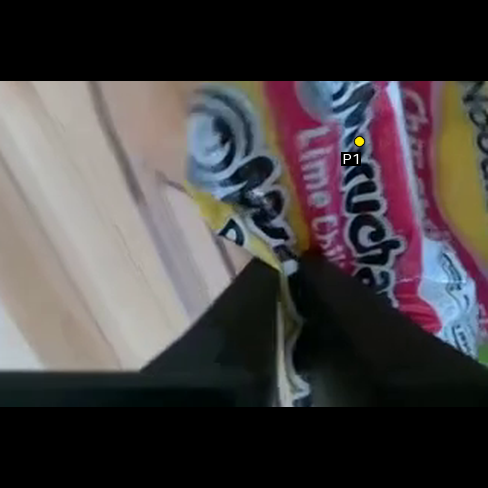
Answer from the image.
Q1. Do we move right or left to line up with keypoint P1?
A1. Right.

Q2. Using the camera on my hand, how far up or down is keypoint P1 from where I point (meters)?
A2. 0.032 metres up.

